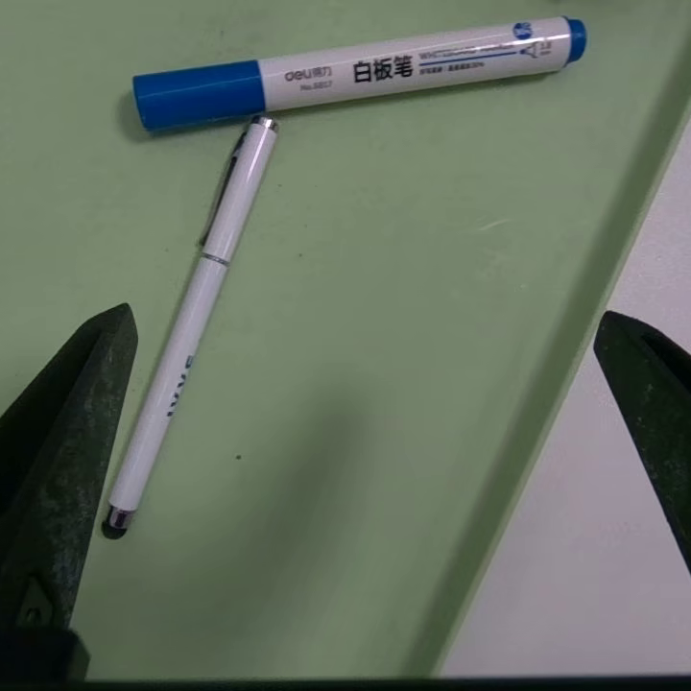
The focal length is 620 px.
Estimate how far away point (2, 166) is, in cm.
19.2
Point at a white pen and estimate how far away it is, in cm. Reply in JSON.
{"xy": [251, 152], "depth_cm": 19.3}
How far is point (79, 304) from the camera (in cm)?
19.4
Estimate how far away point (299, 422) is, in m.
0.201
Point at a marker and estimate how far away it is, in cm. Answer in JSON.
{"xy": [218, 92], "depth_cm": 18.5}
